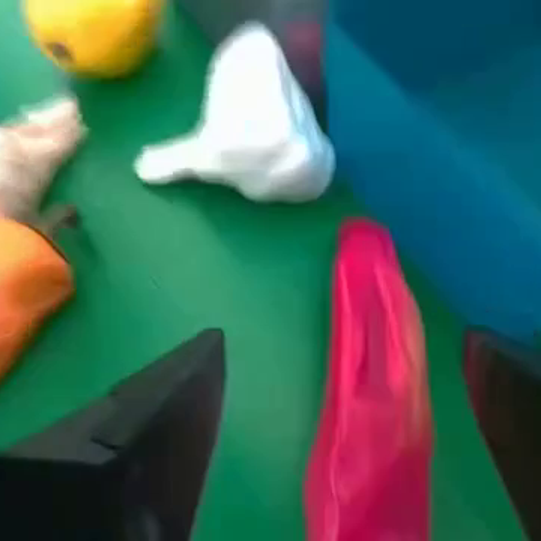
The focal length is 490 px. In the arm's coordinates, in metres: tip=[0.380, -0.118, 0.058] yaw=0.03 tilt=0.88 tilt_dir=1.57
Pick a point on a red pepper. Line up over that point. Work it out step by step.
Red pepper: at (367, 374)
Spot straight below the gripper: (316, 418)
Gap right in the picture ≈ 0.010 m
Gap up in the picture ≈ 0.002 m
Picture right, in the arm's axes = (cos(yaw), sin(yaw)) = (cos(0.03), sin(0.03)) = (1.000, 0.030)
Picture up, in the arm's axes = (-sin(yaw), cos(yaw)) = (-0.030, 1.000)
Move = gap right · picture right + gap up · picture up = 0.010 · (1.000, 0.030) + 0.002 · (-0.030, 1.000) = (0.010, 0.002) m
Target = tip + move = (0.380, -0.118) + (0.010, 0.002) = (0.390, -0.116) m
Distance to move = √(0.010² + 0.002²) = 0.010 m
Lined up before moving (within 0.02 m)? 0.010 < 0.02, so yes
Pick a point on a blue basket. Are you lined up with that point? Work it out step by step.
Blue basket: at (534, 151)
Spot straight below the gripper: (316, 418)
Gap right in the picture ≈ 0.105 m
Gap up in the picture ≈ 0.125 m
Picture right, in the arm's axes = (cos(yaw), sin(yaw)) = (cos(0.03), sin(0.03)) = (1.000, 0.030)
Picture up, in the arm's axes = (-sin(yaw), cos(yaw)) = (-0.030, 1.000)
Move = gap right · picture right + gap up · picture up = 0.105 · (1.000, 0.030) + 0.125 · (-0.030, 1.000) = (0.101, 0.128) m
Target = tip + move = (0.380, -0.118) + (0.101, 0.128) = (0.481, 0.010) m
Distance to move = √(0.101² + 0.128²) = 0.163 m
Lined up (within 0.02 m)? 0.163 ≥ 0.02, so no
